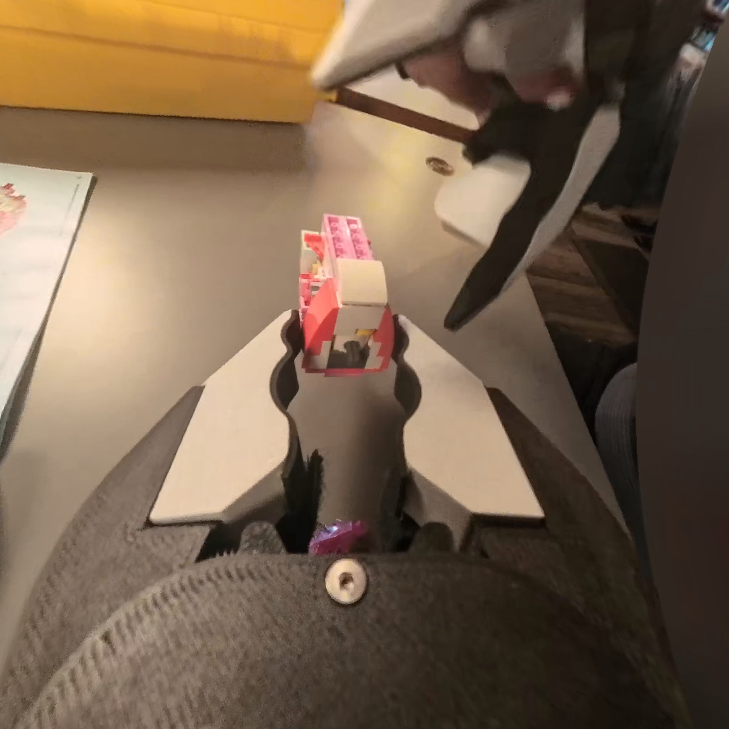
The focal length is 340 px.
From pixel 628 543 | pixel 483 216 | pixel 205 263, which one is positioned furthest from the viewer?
pixel 205 263

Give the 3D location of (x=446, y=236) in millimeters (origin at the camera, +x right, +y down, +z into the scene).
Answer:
(76, -121, 316)

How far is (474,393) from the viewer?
9.4 cm

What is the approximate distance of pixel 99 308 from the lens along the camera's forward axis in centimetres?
17.8

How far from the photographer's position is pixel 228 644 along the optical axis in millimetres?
45

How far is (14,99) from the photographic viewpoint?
0.742 feet

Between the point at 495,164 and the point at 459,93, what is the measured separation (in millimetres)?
39

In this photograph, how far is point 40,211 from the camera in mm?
195

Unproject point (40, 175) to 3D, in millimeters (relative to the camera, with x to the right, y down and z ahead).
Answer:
(-213, -125, 207)

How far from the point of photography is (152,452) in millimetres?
73

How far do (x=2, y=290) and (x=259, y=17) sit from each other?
259 mm

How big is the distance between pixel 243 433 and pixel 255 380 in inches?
0.80

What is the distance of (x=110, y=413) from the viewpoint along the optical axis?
15.4cm

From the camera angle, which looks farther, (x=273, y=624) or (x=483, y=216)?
(x=483, y=216)

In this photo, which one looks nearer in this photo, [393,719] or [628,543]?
[393,719]

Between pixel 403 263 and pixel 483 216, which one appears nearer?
pixel 483 216

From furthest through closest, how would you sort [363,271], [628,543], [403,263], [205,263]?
[403,263] → [205,263] → [363,271] → [628,543]

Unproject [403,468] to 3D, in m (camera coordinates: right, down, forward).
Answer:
(0.009, 0.024, 0.079)

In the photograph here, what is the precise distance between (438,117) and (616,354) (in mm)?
380

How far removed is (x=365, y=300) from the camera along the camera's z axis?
110 millimetres

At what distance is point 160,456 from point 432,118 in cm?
51.1

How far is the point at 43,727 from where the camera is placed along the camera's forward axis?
0.038 m

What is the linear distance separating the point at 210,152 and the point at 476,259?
0.250 meters
